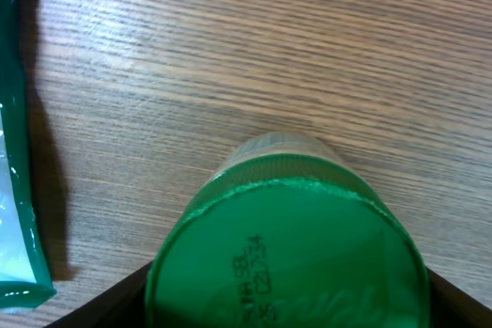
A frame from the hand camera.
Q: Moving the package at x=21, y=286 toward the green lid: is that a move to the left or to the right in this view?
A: Right.
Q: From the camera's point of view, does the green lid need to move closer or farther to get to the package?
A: Farther.
